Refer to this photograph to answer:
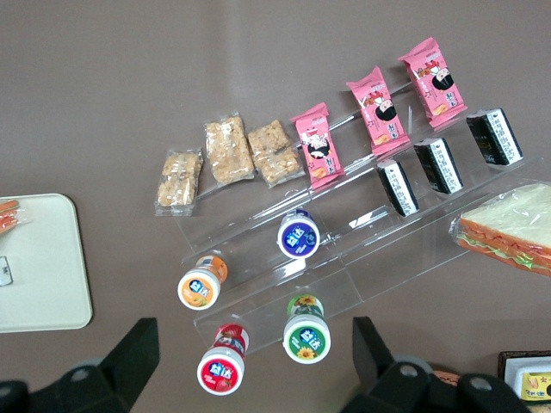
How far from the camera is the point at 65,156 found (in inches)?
23.84

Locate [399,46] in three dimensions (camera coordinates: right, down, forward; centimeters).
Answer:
(20.1, -26.7, 54.9)

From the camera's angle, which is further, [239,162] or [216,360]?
[239,162]

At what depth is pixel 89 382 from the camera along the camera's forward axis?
0.093m

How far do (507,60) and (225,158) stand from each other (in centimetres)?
49.6

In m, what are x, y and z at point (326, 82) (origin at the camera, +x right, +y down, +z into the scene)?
(0.081, -0.213, 0.564)

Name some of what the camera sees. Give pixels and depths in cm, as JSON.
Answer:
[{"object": "red-lidded canister", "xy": [221, 368], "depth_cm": 39.6}, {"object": "green gum", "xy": [306, 335], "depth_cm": 38.5}, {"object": "cream tray", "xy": [43, 275], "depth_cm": 63.8}]

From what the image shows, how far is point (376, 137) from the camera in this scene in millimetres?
510

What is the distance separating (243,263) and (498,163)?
43.4 centimetres

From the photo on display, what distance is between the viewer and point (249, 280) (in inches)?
24.46

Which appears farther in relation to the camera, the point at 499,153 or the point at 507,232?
the point at 499,153

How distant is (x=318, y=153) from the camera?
517 millimetres

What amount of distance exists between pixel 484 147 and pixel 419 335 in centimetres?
36.8

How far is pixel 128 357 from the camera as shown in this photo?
112 mm

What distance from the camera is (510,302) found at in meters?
0.605

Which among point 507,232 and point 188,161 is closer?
point 507,232

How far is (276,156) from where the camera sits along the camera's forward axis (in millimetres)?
545

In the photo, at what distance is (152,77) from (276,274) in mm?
417
